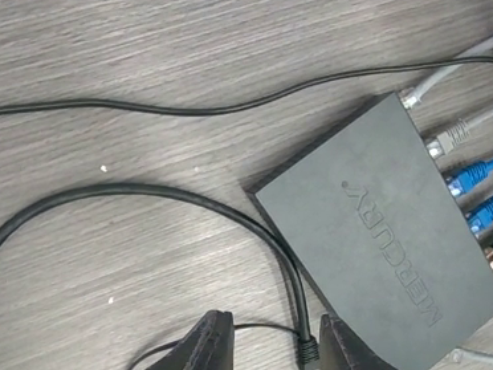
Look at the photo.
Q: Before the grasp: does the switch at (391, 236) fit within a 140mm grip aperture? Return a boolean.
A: true
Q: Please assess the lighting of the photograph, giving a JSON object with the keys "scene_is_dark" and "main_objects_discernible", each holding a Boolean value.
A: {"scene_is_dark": false, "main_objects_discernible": true}
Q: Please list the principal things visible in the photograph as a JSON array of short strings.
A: ["network device", "black cables", "network cables", "gripper fingers", "wood-grain surface"]
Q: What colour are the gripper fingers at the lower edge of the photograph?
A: Black
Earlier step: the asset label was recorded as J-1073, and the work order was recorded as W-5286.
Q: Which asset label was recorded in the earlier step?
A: J-1073
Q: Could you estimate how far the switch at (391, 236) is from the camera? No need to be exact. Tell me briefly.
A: 307mm.
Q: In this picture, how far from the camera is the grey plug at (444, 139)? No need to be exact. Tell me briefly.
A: Approximately 313mm.
